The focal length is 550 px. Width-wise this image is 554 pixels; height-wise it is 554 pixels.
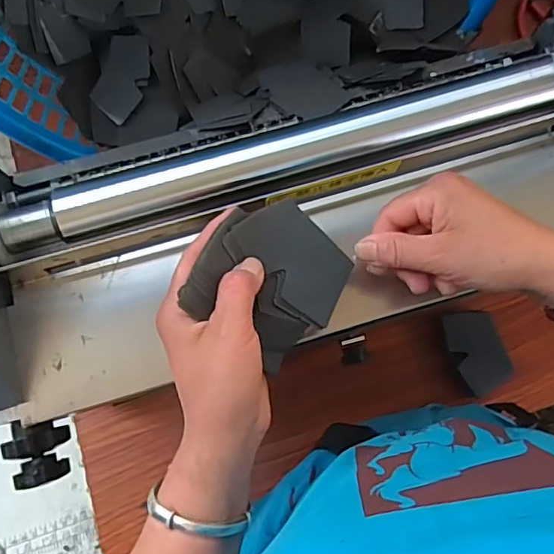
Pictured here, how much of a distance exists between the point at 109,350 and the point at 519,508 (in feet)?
0.911

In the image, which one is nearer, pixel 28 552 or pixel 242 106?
pixel 242 106

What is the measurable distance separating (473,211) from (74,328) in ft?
0.924

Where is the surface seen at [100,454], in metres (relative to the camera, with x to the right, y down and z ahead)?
(-0.179, 0.179, 0.567)

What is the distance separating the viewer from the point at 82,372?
1.277 feet

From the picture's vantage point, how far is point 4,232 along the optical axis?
1.216ft

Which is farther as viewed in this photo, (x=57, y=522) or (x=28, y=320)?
(x=57, y=522)

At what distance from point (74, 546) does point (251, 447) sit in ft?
1.109

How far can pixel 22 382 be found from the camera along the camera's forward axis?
1.285 ft

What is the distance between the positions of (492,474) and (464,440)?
62 mm

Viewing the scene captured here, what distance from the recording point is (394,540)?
0.696 ft

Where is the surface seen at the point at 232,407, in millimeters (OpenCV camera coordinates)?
(-24, 71, 304)

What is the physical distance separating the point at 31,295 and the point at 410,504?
299 mm

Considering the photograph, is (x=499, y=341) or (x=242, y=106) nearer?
(x=242, y=106)

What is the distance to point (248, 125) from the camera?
1.528 ft

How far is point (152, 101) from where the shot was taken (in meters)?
0.531

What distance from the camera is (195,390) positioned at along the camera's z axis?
30.9cm

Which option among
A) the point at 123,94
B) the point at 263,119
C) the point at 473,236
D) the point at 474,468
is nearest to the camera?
the point at 474,468

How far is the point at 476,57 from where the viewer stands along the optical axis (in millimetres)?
498

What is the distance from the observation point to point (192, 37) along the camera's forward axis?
520 mm

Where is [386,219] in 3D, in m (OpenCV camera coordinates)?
(0.072, -0.038, 0.358)

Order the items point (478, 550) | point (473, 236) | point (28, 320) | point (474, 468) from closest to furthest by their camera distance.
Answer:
1. point (478, 550)
2. point (474, 468)
3. point (473, 236)
4. point (28, 320)

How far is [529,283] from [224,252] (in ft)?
0.582
